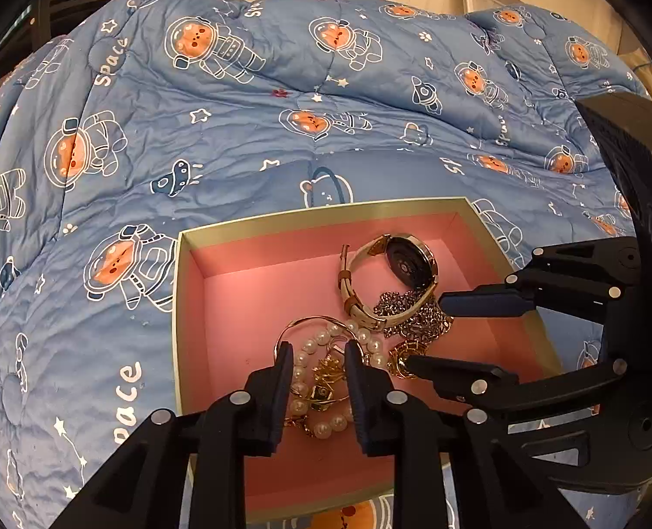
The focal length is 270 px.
Query: From the camera, how far is pixel 400,324 in m? Answer in JSON.
Result: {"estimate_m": 0.162}
Query: What's the depth to pixel 228,66 in m? Answer in JSON.
Result: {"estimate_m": 0.250}
Query: From the camera, how far is pixel 108,292 in m? Answer in JSON.
Result: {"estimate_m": 0.153}
Query: Compute the depth of pixel 497,259 in camera coordinates. Answer in m. Answer in JSON.
Result: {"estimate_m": 0.155}
Query: Judge whether pixel 156,340 lies more than 0.3 m away from the camera. Answer in JSON.
Result: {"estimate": false}
Query: Compute the norm of the vector from pixel 228,66 to pixel 375,274. Answer in m. Answer in JSON.
Result: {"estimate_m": 0.308}
Query: what is distance of pixel 119,401 to the camera
Answer in m. Answer in JSON.
Result: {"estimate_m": 0.112}
